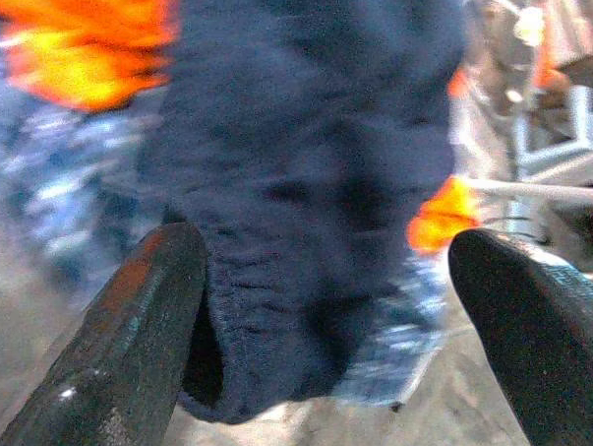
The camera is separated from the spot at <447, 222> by 28.5 centimeters.
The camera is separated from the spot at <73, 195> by 14.2 centimeters.
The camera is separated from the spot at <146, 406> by 6.6 centimeters.
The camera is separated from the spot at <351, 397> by 18.7 centimeters.
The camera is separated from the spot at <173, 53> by 13.0 centimeters.
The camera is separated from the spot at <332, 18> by 13.4 centimeters.
